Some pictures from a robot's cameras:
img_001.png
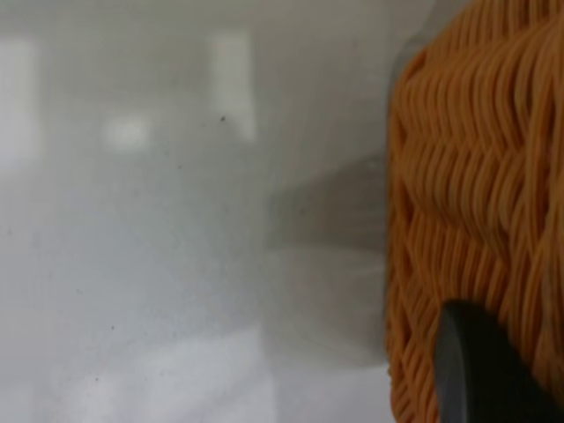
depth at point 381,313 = 21.6 centimeters
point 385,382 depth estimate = 22.6 centimeters
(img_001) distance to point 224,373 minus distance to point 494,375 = 10.1 centimeters
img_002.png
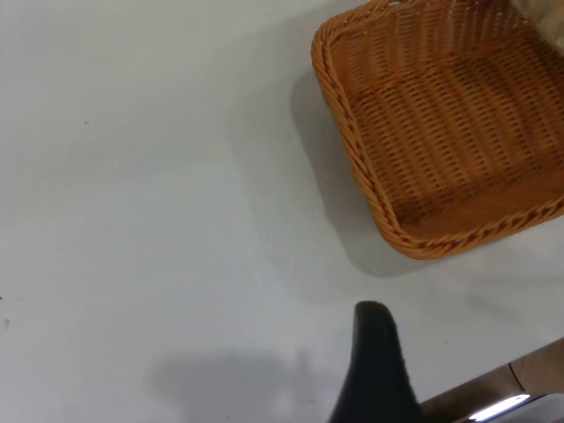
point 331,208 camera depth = 47.3 centimeters
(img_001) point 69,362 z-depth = 17.3 centimeters
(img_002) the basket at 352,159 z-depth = 38.9 centimeters
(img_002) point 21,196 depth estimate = 44.9 centimeters
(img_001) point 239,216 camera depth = 18.2 centimeters
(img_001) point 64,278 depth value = 16.6 centimeters
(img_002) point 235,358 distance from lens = 43.4 centimeters
